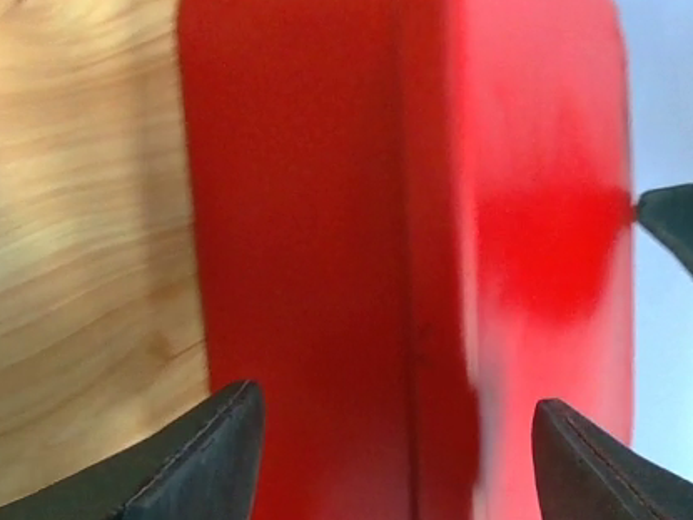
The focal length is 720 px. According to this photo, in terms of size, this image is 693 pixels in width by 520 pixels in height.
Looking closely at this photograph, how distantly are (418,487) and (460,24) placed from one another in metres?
0.091

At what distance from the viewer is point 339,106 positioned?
14.5 centimetres

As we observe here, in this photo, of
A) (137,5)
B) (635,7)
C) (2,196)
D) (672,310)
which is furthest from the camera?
(672,310)

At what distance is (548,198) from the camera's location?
0.588 feet

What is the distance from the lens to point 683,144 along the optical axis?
17.20 inches

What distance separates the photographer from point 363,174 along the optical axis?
0.145 metres

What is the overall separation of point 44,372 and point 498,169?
9.5 cm

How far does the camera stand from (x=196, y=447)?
106mm

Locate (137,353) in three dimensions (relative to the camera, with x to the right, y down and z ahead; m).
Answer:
(-0.043, 0.020, 0.151)

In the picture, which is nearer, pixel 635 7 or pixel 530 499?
pixel 530 499

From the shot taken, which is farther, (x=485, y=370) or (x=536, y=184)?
(x=536, y=184)

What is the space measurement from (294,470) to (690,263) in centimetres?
20.6

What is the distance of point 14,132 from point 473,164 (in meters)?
0.080

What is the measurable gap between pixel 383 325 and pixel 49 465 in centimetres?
6.8

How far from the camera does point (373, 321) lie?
148 millimetres

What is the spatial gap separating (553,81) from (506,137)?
4.0 cm

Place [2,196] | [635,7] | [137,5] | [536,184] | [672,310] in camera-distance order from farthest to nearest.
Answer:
[672,310], [635,7], [536,184], [137,5], [2,196]

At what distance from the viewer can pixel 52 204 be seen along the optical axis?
133 millimetres

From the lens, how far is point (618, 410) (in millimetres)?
261

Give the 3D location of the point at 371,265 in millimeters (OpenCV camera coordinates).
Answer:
(5, 1, 147)

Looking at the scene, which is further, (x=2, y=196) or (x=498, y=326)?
(x=498, y=326)

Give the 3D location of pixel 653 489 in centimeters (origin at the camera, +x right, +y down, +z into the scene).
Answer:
(4.0, 3.0, 8.9)

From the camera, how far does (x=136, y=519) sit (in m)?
0.080
